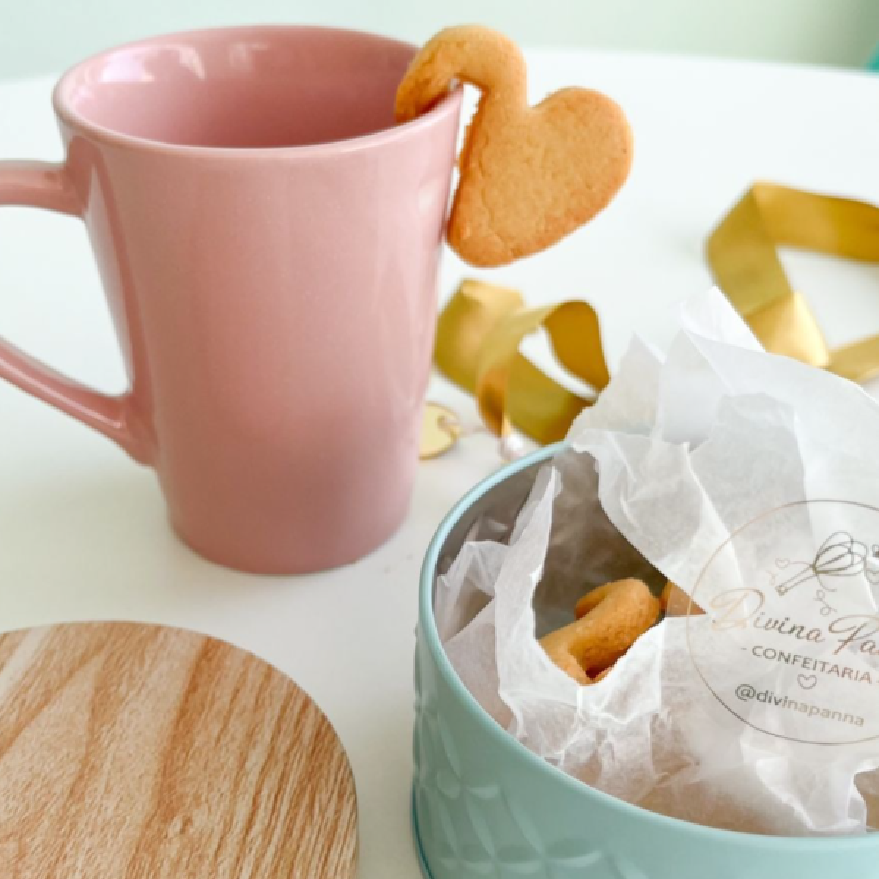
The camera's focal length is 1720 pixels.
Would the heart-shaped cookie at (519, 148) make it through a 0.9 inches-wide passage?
no
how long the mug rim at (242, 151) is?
3.2 inches
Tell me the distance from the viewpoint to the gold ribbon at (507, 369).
16.8 inches
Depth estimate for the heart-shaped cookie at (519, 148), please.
14.3 inches
